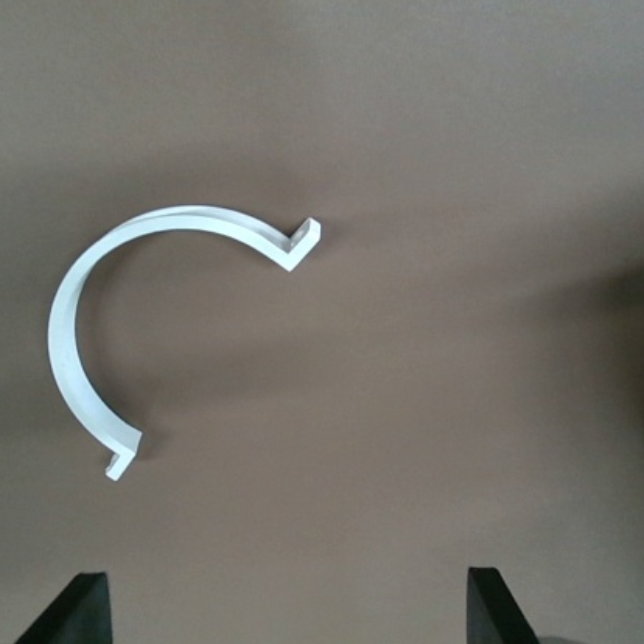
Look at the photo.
TCP delta to the curved white strip: 32 millimeters to the left, 113 millimeters up, 168 millimeters forward.
